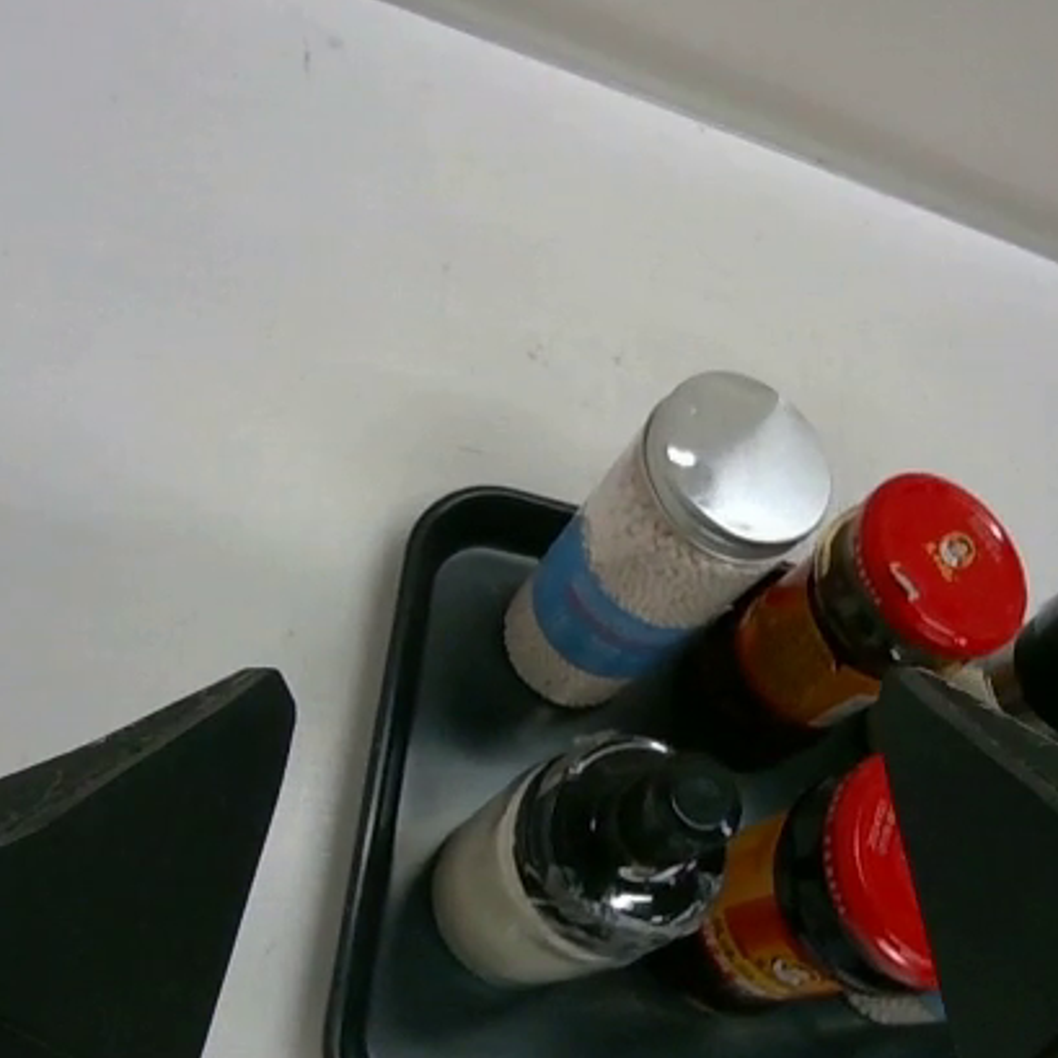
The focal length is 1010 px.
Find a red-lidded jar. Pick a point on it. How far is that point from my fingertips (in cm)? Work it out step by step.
Where the fingertips would meet: pixel (579, 693), depth ~ 14.9 cm
Red-lidded jar: pixel (917, 580), depth ~ 31.9 cm
Ahead = object depth - fingertip depth = 31.9 - 14.9 = 17.0 cm
Right of the fingertips ~ 10.1 cm
Down from the fingertips ~ -1.7 cm
Total distance = sqrt(ahead**2 + right**2 + down**2) = sqrt(17.0**2 + 10.1**2 + (-1.7)**2) = 19.8 cm
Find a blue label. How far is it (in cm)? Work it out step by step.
Pixel: (588, 629)
Edges: (542, 559), (650, 667)
Apparent size = sqrt((650 - 542)**2 + (667 - 559)**2) = 153 px
True size ~ 5.4 cm
Distance = focal length * true size / apparent size = 1010 * 5.4 / 153 = 35.6 cm
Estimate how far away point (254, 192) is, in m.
0.45
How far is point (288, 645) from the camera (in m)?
0.37
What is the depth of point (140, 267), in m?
0.41
